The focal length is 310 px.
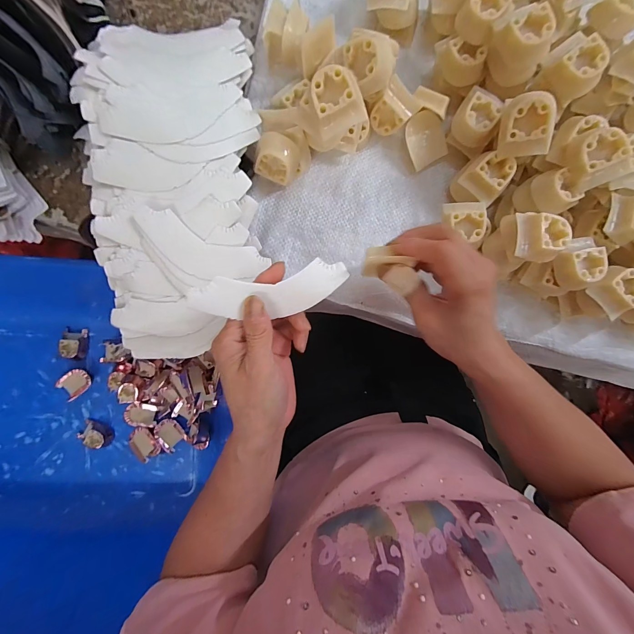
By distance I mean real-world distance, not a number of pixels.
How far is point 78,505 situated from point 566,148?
33.46 inches

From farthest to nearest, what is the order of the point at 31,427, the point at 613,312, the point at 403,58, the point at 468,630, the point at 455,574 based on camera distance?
the point at 31,427, the point at 403,58, the point at 613,312, the point at 455,574, the point at 468,630

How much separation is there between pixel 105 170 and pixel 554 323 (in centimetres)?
46.1

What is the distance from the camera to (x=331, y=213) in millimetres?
311

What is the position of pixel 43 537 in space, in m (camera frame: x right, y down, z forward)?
(-0.475, 0.383, 0.530)

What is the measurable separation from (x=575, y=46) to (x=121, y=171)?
394 millimetres

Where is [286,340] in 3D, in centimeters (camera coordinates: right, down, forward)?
(-2.7, 2.1, 26.9)

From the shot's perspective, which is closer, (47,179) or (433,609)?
(433,609)

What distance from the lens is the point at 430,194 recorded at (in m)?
0.32

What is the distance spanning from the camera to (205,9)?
0.30m

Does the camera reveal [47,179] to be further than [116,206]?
Yes

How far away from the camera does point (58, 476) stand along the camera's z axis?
0.54m

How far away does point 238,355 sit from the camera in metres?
0.22

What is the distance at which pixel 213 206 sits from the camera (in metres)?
0.27

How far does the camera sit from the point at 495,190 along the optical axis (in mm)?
281

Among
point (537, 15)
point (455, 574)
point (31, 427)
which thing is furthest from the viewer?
point (31, 427)

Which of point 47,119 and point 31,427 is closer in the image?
point 47,119

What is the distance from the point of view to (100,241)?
26.5 centimetres

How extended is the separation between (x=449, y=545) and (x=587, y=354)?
27.2cm

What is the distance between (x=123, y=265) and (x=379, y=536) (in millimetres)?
296

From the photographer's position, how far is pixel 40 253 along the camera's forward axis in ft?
2.46

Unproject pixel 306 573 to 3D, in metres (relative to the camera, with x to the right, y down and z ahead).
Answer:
(-0.007, 0.170, 0.202)

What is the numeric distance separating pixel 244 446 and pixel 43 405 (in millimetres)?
520
